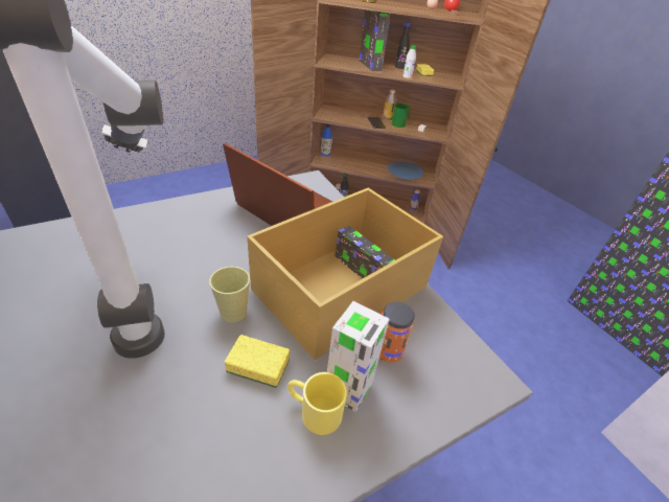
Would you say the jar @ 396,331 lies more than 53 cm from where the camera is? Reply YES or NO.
YES.
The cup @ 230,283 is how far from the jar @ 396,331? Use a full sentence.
The estimated distance from the cup @ 230,283 to the jar @ 396,331 is 39.6 cm.
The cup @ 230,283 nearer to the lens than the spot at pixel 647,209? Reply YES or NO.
YES.
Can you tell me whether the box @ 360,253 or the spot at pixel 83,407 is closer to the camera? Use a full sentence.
Looking at the box @ 360,253 and the spot at pixel 83,407, the camera sits closer to the spot at pixel 83,407.
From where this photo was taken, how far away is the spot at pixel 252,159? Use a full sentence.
From the viewpoint of this photo, the spot at pixel 252,159 is 106.3 cm away.
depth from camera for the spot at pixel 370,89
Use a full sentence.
The camera sees the spot at pixel 370,89 at a depth of 248.8 cm.
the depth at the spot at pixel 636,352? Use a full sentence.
From the viewpoint of this photo, the spot at pixel 636,352 is 203.0 cm away.
